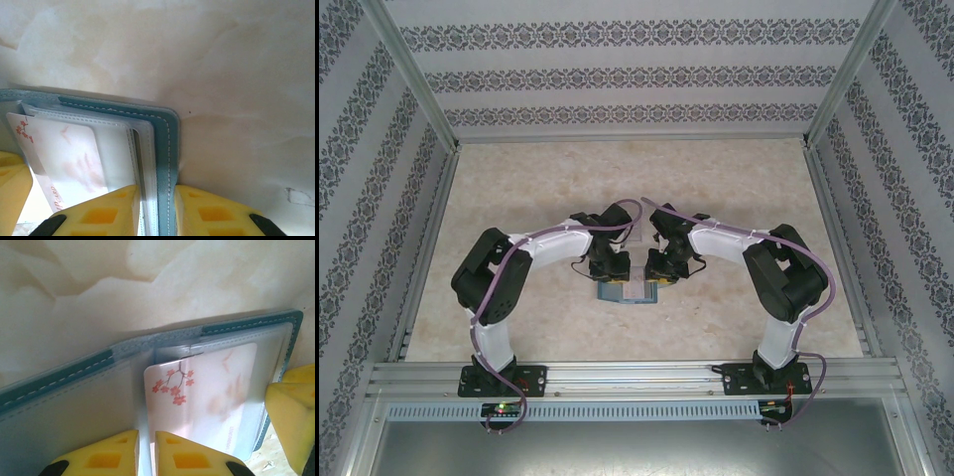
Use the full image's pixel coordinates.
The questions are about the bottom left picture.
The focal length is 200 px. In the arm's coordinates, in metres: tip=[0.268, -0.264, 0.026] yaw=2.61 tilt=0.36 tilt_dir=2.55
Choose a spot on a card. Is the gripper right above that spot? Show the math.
Card: at (205, 395)
Where the gripper would land: (145, 435)
Offset right in the image ≈ 0.031 m
Offset up in the image ≈ 0.016 m
Image right, in the arm's axes = (cos(yaw), sin(yaw)) = (cos(2.61), sin(2.61)) = (-0.862, 0.507)
Image up, in the arm's axes = (-sin(yaw), cos(yaw)) = (-0.507, -0.862)
Move = offset right * image right + offset up * image up = 0.031 * (-0.862, 0.507) + 0.016 * (-0.507, -0.862) = (-0.035, 0.002) m
New position = tip + move = (0.268, -0.264) + (-0.035, 0.002) = (0.233, -0.262) m
Length of the move = sqrt((-0.035)^2 + 0.002^2) = 0.035 m
Lined up (within 0.02 m)? 0.035 >= 0.02, so no
